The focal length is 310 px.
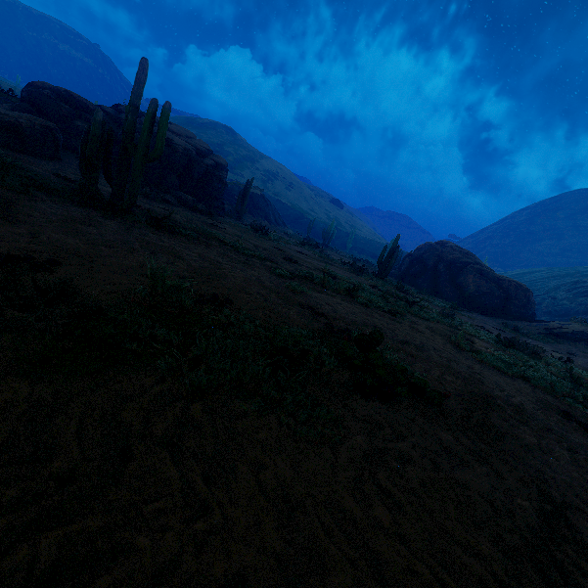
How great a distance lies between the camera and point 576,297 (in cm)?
3813

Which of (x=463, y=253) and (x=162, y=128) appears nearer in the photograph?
(x=162, y=128)

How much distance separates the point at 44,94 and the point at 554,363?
2719cm

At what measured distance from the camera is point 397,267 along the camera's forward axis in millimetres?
30258

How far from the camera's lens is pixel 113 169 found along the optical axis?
56.7ft

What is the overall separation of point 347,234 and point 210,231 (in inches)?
2472

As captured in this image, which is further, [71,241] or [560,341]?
[560,341]

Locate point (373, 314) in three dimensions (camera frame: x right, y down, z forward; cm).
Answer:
(206, 54, 812)

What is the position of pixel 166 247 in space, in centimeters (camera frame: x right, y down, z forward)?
(-270, -99, 669)

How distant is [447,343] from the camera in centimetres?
797

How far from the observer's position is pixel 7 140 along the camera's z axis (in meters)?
12.2

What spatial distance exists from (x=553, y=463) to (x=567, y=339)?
69.7ft

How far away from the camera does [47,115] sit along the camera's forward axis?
1729cm

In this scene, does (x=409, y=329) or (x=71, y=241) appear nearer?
(x=71, y=241)

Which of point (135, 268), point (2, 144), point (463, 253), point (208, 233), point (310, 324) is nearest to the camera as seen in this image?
point (135, 268)

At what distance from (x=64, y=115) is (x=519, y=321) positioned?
31.4 metres

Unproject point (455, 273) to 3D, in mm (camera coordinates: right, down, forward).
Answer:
(13018, -1637, 25278)

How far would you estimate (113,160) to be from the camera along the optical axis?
18.0 m

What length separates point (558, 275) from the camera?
53649mm

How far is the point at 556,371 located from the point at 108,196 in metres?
15.7

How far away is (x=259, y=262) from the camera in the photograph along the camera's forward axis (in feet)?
30.4

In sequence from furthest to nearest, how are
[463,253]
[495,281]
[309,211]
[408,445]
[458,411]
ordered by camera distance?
[309,211] > [463,253] > [495,281] > [458,411] > [408,445]

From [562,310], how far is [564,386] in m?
39.7
